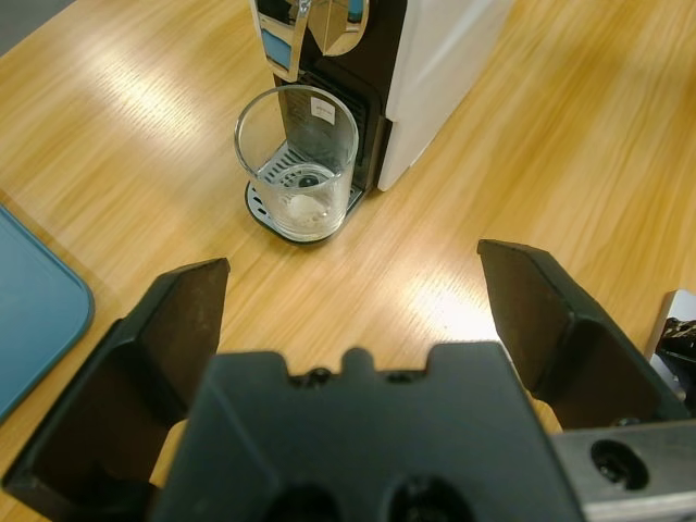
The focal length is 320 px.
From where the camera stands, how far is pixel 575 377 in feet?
0.253

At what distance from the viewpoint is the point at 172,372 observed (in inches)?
3.12

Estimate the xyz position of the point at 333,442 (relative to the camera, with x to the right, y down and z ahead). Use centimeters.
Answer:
(-0.3, 2.0, 4.1)

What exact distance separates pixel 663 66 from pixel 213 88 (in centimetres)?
53.6

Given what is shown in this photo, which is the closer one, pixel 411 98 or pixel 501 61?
pixel 411 98

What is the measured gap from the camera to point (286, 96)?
0.676 ft

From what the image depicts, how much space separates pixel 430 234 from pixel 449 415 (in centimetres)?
26.7

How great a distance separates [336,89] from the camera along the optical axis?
7.72 inches

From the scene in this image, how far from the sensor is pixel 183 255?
27.6cm

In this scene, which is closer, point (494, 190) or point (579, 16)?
point (494, 190)

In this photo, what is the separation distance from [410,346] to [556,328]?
19.7cm

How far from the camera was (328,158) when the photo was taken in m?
0.260

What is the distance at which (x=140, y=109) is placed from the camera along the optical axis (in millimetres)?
311

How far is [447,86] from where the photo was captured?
24.7cm

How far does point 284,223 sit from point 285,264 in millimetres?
51

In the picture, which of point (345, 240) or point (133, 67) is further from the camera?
point (133, 67)

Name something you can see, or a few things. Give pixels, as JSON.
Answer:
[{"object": "glass", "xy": [296, 162]}]

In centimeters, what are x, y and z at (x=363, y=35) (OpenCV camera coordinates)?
(0.4, -11.9, 15.5)
